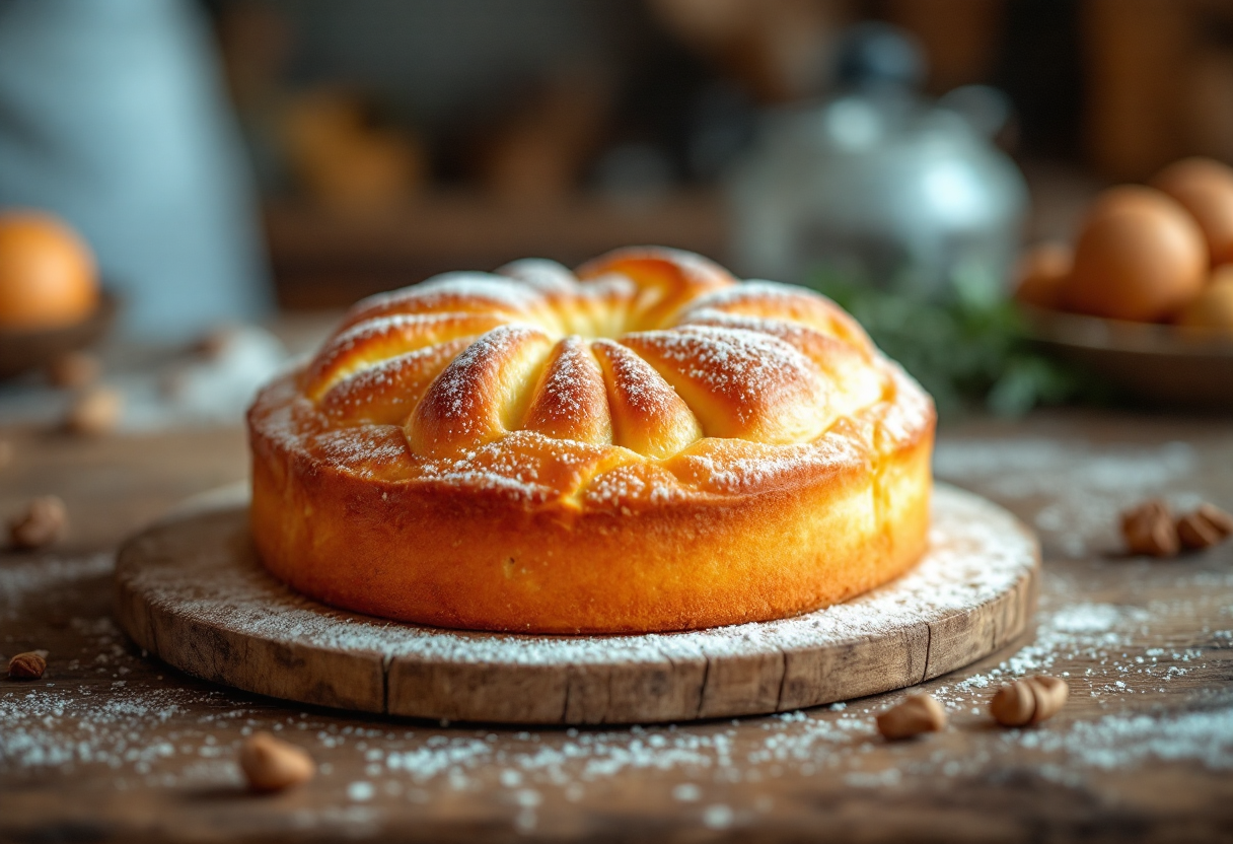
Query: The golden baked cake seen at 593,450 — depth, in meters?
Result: Measured from the camera, the golden baked cake seen at 593,450 is 0.509 meters away.
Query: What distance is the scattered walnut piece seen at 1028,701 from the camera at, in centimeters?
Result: From where the picture was taken, the scattered walnut piece seen at 1028,701 is about 47.8 centimeters away.
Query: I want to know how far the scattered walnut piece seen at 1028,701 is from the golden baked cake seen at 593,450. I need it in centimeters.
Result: Straight-line distance, the scattered walnut piece seen at 1028,701 to the golden baked cake seen at 593,450: 13.1 centimeters.
